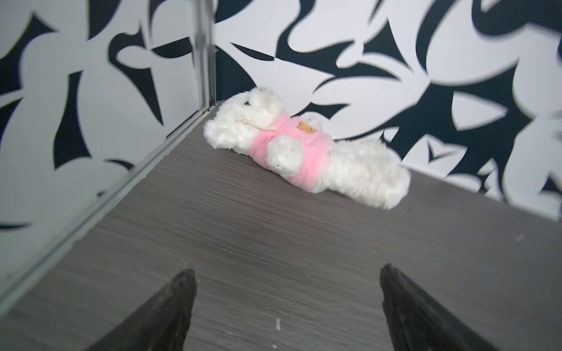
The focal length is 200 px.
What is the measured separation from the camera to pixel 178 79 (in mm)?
410

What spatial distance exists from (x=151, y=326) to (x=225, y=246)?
0.638 ft

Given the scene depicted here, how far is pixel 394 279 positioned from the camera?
0.284 ft

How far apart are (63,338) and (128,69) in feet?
1.035

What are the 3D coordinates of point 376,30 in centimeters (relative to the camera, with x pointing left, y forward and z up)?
(-17.4, 37.9, 25.1)

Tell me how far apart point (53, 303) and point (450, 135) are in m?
0.699

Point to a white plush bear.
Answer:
(303, 149)

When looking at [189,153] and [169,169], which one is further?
[189,153]

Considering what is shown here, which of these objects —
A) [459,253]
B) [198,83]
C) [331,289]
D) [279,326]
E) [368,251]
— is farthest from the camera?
[198,83]

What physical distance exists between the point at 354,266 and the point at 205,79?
48.1 centimetres

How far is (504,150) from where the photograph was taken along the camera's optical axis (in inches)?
18.24

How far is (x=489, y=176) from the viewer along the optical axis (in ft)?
1.653

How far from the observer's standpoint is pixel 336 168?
0.275 meters

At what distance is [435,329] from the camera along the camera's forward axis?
6.3cm

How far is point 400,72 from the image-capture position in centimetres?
41.4

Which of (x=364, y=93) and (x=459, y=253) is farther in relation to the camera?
(x=364, y=93)

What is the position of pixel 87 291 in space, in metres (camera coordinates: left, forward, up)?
(0.197, 0.194, -0.114)

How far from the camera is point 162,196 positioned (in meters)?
0.280
